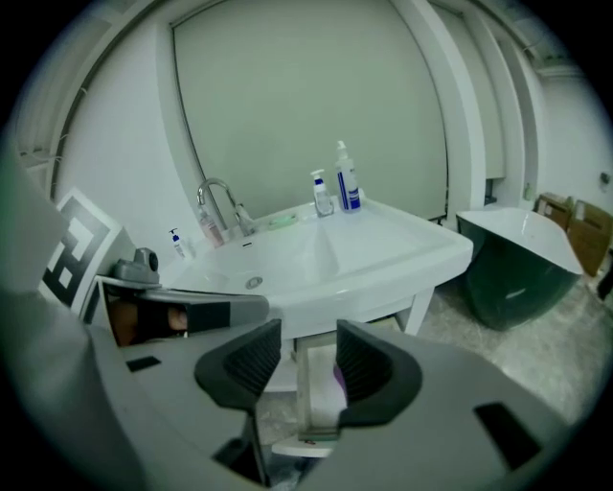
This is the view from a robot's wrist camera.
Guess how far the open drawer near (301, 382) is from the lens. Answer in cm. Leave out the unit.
25.5
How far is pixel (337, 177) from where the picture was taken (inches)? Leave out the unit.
17.9
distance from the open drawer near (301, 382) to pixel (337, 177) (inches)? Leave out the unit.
22.9
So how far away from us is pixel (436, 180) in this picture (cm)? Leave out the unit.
75.0
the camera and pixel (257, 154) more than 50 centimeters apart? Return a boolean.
true
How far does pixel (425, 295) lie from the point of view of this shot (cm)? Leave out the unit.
23.5
